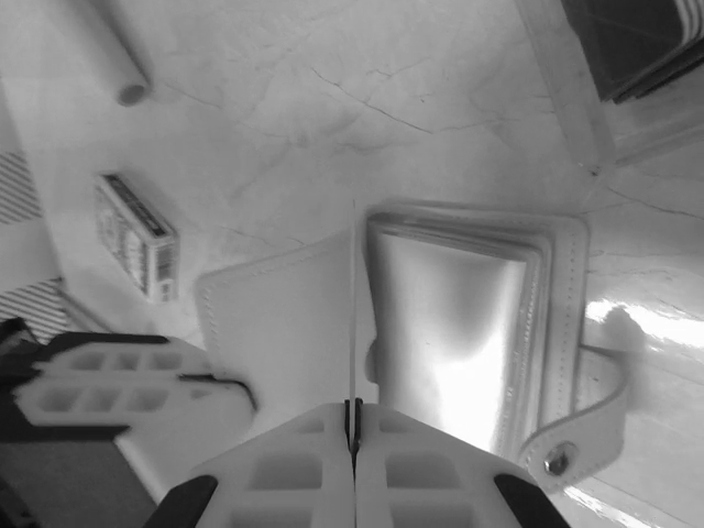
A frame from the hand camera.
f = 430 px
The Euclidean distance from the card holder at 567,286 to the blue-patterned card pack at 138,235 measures 270 millimetres.
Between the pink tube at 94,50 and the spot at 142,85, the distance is 32 millimetres.
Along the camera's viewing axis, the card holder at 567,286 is 132 millimetres out.
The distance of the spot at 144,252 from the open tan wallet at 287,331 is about 205 millimetres.
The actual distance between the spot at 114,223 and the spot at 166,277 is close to 58 millimetres.
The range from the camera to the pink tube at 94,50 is 250 millimetres.
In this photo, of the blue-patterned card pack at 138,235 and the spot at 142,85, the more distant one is the blue-patterned card pack at 138,235.
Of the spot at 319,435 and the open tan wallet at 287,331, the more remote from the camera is the open tan wallet at 287,331.
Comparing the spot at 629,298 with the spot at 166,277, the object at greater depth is the spot at 166,277.
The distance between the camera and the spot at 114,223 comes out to 320 millimetres.
